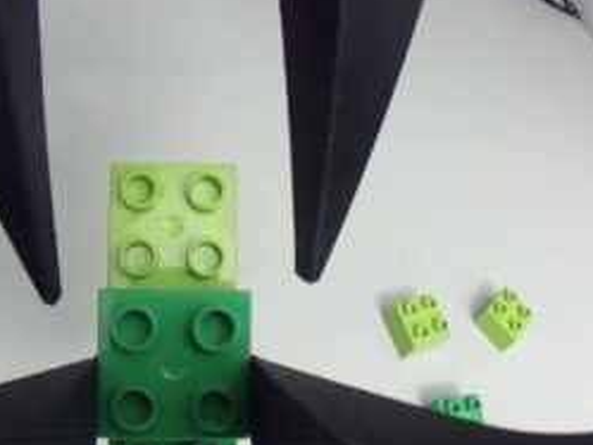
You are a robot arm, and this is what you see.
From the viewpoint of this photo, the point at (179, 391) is 0.104 metres away.
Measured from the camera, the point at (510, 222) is 0.440 metres away.
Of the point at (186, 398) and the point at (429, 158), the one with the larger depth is the point at (429, 158).
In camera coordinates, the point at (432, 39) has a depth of 0.591 metres.
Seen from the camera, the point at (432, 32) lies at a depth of 0.604 metres.
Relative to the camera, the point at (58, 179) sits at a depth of 0.334 metres.
